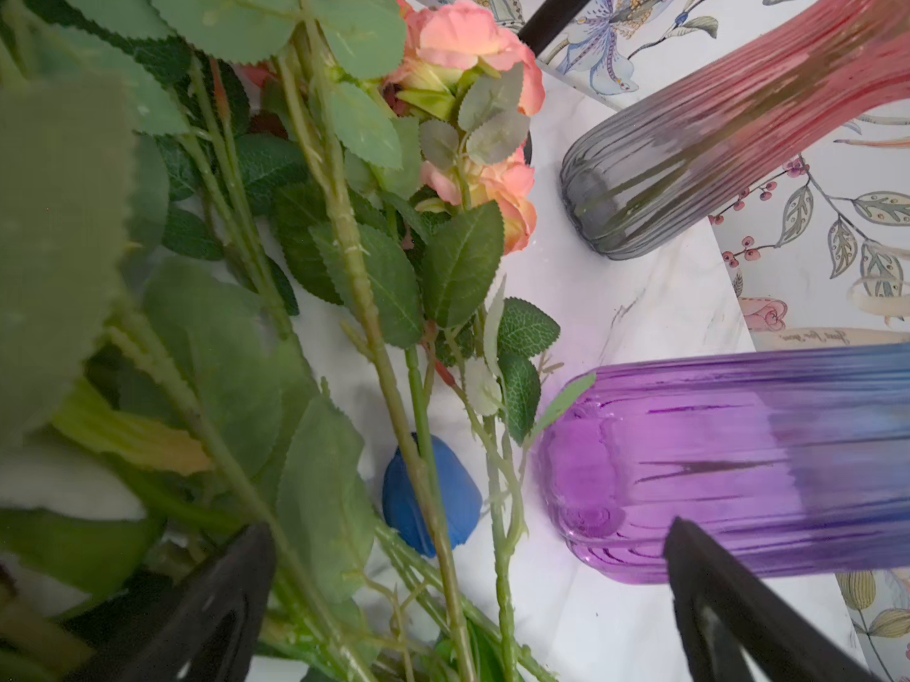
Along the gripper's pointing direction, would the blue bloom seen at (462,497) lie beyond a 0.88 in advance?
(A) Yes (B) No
A
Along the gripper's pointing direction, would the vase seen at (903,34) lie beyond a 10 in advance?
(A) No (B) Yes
A
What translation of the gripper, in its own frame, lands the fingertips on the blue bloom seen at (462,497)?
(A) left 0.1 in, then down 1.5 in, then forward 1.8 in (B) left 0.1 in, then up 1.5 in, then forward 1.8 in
A
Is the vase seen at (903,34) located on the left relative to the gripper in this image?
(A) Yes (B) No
B
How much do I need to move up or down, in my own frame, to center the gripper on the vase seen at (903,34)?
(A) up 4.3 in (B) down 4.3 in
A
